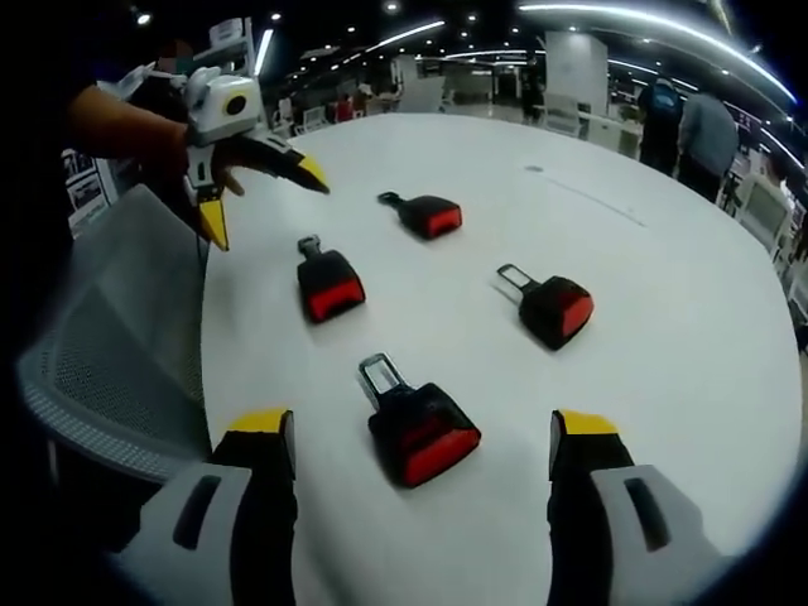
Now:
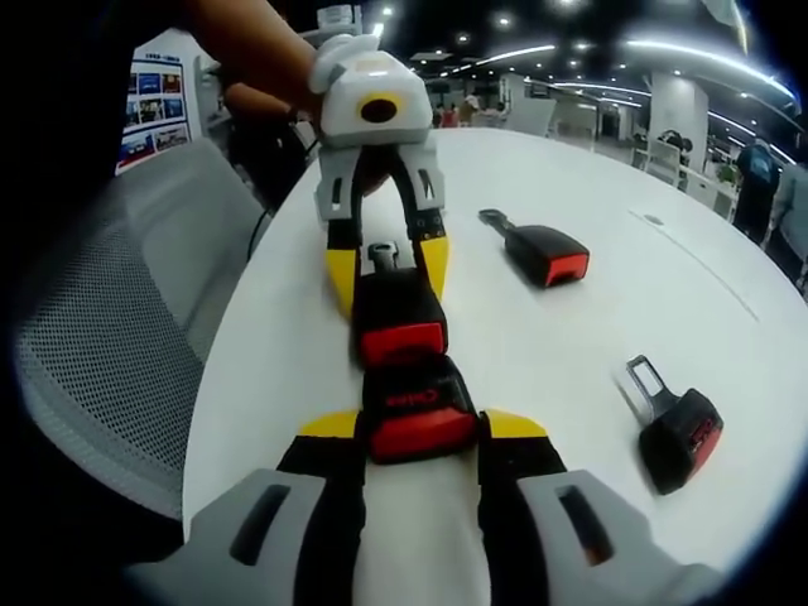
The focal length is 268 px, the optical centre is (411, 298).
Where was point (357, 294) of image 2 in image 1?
[300, 278]
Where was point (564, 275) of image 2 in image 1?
[445, 226]
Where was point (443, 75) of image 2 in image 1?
[334, 68]
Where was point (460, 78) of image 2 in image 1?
[350, 68]
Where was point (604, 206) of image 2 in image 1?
[486, 166]
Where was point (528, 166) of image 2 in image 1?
[418, 145]
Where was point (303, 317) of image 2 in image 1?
[263, 303]
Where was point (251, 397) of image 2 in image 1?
[244, 365]
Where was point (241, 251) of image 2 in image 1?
[190, 277]
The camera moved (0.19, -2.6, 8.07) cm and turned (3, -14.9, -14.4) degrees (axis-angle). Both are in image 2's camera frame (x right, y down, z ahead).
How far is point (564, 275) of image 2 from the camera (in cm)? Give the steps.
In image 1: (445, 226)
Lens distortion: too large to triangulate
Estimated depth ≈ 19.1 cm
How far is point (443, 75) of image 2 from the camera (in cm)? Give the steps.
In image 1: (334, 68)
Lens distortion: too large to triangulate
Estimated depth ≈ 407.1 cm
